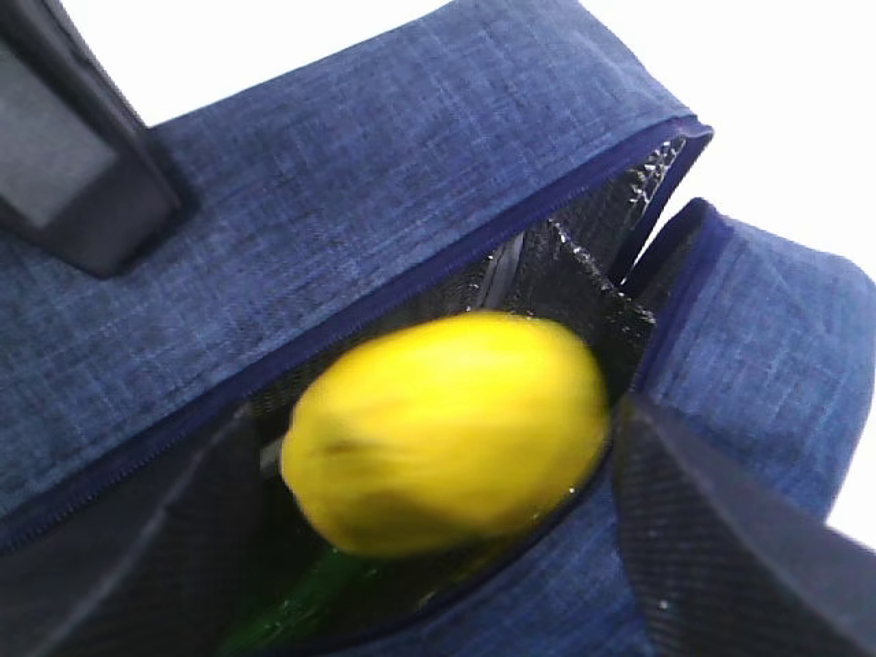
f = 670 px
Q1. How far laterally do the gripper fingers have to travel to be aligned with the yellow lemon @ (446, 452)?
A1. 2 mm right

